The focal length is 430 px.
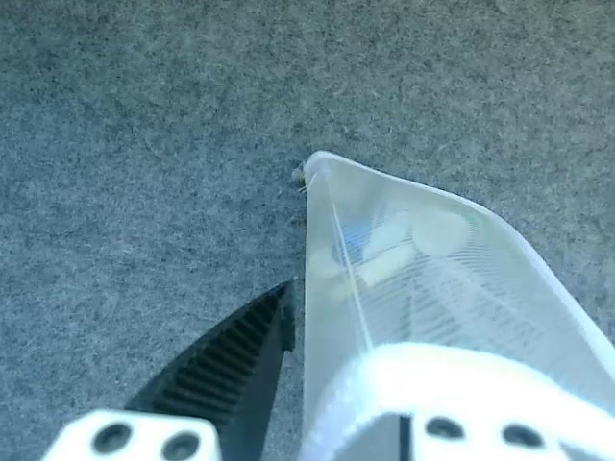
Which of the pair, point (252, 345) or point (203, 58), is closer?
point (252, 345)

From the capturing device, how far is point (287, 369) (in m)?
0.261

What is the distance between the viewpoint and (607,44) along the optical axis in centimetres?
28.8

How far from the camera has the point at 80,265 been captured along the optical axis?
0.274 metres

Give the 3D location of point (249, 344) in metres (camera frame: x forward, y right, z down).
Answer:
(0.108, -0.014, 0.028)

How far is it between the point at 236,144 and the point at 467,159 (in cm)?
14.9

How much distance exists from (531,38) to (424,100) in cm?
8.4

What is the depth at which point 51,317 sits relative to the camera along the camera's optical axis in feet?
0.890

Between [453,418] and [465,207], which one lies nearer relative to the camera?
[453,418]

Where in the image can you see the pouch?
(412,279)

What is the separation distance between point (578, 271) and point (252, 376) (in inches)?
10.01

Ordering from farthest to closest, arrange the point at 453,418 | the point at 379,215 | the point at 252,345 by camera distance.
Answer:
the point at 379,215, the point at 252,345, the point at 453,418

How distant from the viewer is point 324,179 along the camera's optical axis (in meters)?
0.276

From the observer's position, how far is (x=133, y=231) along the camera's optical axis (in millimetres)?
276

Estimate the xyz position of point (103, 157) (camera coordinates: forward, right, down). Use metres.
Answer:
(0.280, -0.131, -0.047)

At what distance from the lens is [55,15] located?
0.287 metres

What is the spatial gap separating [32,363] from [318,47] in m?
0.269

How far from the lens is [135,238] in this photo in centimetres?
27.5
